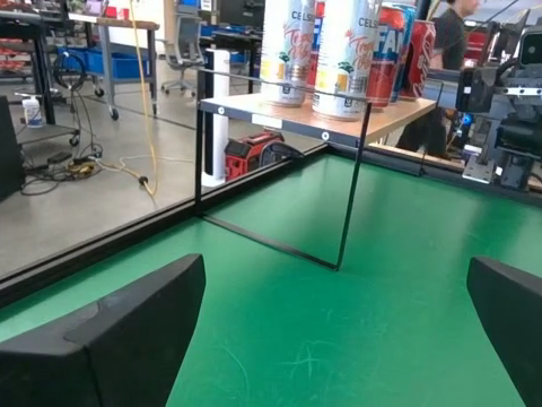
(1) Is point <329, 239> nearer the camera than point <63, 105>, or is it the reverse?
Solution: point <329, 239>
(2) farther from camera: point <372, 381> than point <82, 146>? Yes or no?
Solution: No.
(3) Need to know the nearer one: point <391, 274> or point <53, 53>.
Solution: point <391, 274>
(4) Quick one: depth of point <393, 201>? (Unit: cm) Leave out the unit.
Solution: 58
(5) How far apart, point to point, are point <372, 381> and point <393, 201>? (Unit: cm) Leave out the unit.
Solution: 36
